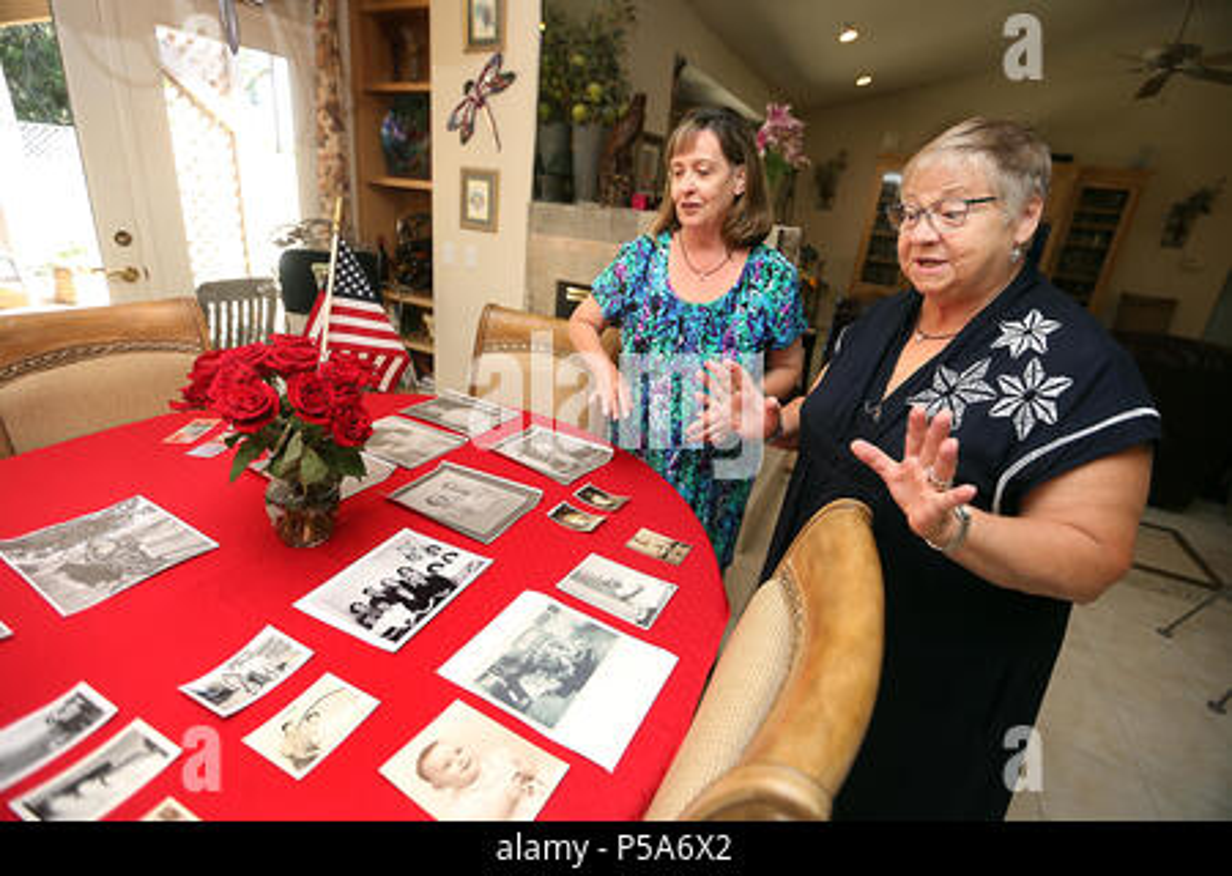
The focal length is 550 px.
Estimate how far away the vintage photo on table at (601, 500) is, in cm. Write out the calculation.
Endpoints: (574, 490), (624, 507)
True size ~ 11.5 cm
Size in pixels = sqrt((624 - 574)**2 + (507 - 490)**2) = 53 px
Depth = focal length * true size / size in pixels = 550 * 11.5 / 53 = 119.3 cm
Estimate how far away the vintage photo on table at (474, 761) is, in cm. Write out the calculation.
Endpoints: (412, 738), (539, 814)
True size ~ 16.5 cm
Size in pixels = sqrt((539 - 412)**2 + (814 - 738)**2) = 148 px
Depth = focal length * true size / size in pixels = 550 * 16.5 / 148 = 61.3 cm
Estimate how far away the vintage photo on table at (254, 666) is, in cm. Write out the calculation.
Endpoints: (200, 705), (295, 640)
True size ~ 14.7 cm
Size in pixels = sqrt((295 - 200)**2 + (705 - 640)**2) = 115 px
Depth = focal length * true size / size in pixels = 550 * 14.7 / 115 = 70.3 cm
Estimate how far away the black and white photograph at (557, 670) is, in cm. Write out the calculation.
Endpoints: (482, 628), (643, 722)
True size ~ 25.5 cm
Size in pixels = sqrt((643 - 482)**2 + (722 - 628)**2) = 186 px
Depth = focal length * true size / size in pixels = 550 * 25.5 / 186 = 75.4 cm
